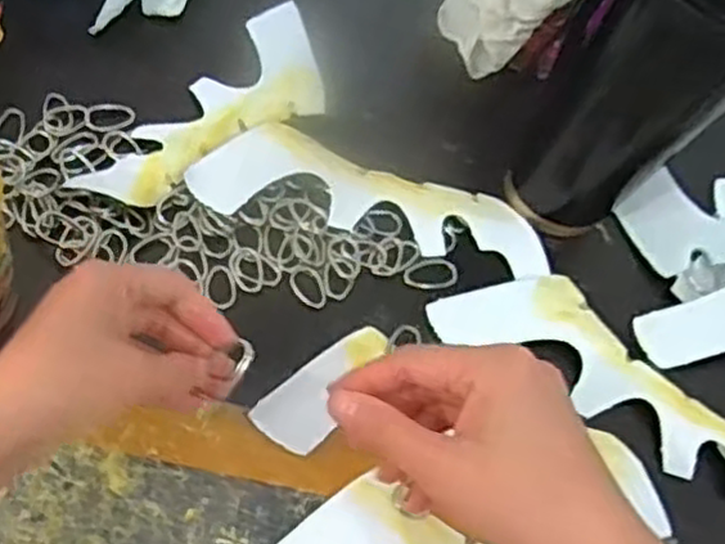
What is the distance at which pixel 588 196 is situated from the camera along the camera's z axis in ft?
1.798

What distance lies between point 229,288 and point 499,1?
0.249 meters

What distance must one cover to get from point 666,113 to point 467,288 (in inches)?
5.29

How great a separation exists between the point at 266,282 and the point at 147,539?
0.173 meters

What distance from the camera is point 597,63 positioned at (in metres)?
0.501

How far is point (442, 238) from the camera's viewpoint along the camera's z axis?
1.794ft

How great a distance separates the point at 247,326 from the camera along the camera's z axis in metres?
0.479

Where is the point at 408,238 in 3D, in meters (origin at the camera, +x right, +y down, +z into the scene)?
(0.023, -0.019, 0.542)

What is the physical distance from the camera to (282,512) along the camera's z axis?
0.426m

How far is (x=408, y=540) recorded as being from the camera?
43.4 cm

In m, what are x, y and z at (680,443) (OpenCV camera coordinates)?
(0.172, 0.100, 0.514)

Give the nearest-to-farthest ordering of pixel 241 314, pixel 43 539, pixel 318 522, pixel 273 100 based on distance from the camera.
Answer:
pixel 43 539 → pixel 318 522 → pixel 241 314 → pixel 273 100

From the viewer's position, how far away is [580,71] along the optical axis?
1.698 ft

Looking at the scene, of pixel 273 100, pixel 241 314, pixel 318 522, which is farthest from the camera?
pixel 273 100

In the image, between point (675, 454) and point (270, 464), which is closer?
point (270, 464)

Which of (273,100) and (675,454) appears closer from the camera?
(675,454)

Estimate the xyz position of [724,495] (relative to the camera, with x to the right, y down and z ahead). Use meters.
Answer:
(0.193, 0.128, 0.508)

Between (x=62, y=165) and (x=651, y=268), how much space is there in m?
0.380

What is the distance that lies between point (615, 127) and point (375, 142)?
0.183 m

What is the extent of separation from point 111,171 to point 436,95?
0.818ft

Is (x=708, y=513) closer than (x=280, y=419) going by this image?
No

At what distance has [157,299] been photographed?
358mm

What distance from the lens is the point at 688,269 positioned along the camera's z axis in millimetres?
579
